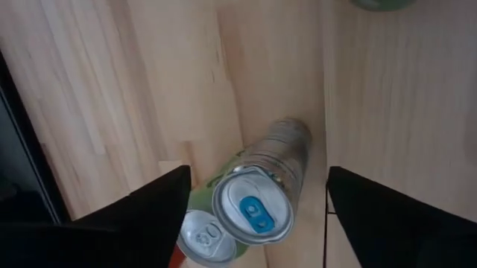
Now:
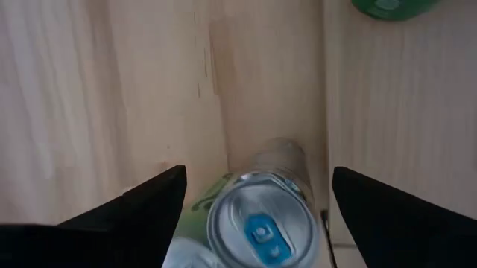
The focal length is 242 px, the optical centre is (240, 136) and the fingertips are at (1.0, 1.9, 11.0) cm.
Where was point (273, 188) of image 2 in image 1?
[259, 177]
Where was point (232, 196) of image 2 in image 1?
[229, 182]
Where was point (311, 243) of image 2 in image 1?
[290, 220]
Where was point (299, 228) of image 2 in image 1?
[280, 207]
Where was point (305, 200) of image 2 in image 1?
[284, 188]
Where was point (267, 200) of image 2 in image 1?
[255, 186]
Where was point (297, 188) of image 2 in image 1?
[278, 179]
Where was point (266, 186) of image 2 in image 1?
[254, 175]
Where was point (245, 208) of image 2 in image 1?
[239, 191]
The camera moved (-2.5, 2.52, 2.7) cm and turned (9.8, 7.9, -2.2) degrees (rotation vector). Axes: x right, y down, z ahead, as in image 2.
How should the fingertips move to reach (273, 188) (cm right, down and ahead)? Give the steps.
In image 1: (259, 177)
Lens distortion: small
Corrected for the turn = (259, 177) rotated by (-9.8, -7.9, 2.2) degrees = (223, 221)
Disparity in x = 223 - 273 = -50 px
Pixels from centre = 223 - 240 = -17 px
Depth = (focal length * move right - pixels from centre * move ahead) / disparity = (242 * (-2.5) - (-17) * 2.7) / (-50) = (-605 - (-45.9)) / (-50) = -559.1 / (-50) = 11.2 cm
Right of the camera = (x - centre x) * depth / focal length = (273 - 240) * 11.2 / 242 = 1.5 cm
Down from the camera = (y - centre y) * depth / focal length = (188 - 136) * 11.2 / 242 = 2.4 cm
Offset = (right, down, depth) - fingertips = (1.5, 2.4, 11.2) - (1.0, 1.9, 11.0) = (0.5, 0.5, 0.2) cm
If I closed now, would that point be between the fingertips? yes
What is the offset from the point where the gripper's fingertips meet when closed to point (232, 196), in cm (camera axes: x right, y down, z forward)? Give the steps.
In image 1: (229, 182)
Lens distortion: small
Corrected for the turn = (229, 182) rotated by (-9.8, -7.9, 2.2) degrees = (191, 227)
Disparity in x = 191 - 232 = -41 px
Pixels from centre = 191 - 240 = -49 px
Depth = (focal length * move right - pixels from centre * move ahead) / disparity = (242 * (-2.5) - (-49) * 2.7) / (-41) = (-605 - (-132.3)) / (-41) = -472.7 / (-41) = 11.5 cm
Right of the camera = (x - centre x) * depth / focal length = (232 - 240) * 11.5 / 242 = -0.4 cm
Down from the camera = (y - centre y) * depth / focal length = (196 - 136) * 11.5 / 242 = 2.9 cm
Offset = (right, down, depth) - fingertips = (-0.4, 2.9, 11.5) - (1.0, 1.9, 11.0) = (-1.4, 1.0, 0.5) cm
If I closed now, would that point be between the fingertips? maybe
